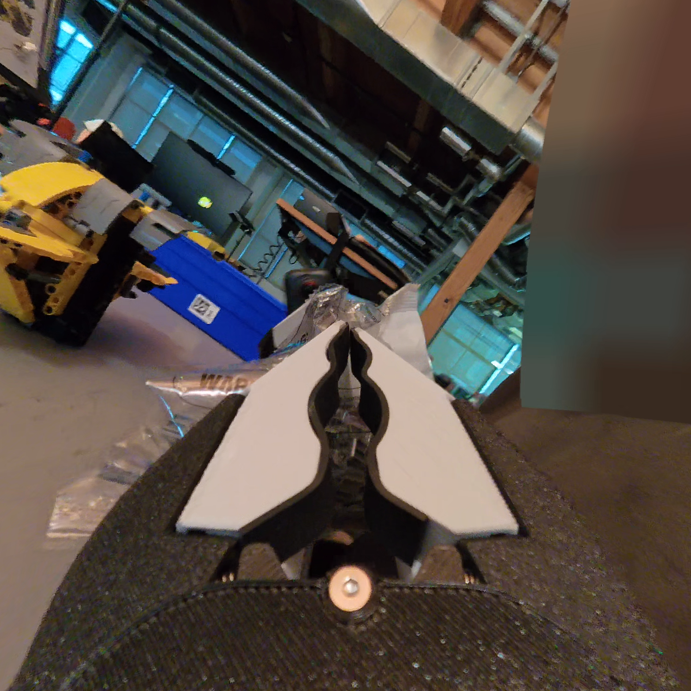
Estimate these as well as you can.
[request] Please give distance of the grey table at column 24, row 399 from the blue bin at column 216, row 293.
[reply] approx. 0.380 meters
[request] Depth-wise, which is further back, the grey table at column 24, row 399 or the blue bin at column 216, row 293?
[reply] the blue bin
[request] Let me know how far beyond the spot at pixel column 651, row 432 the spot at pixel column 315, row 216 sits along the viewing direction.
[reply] approx. 1.651 meters
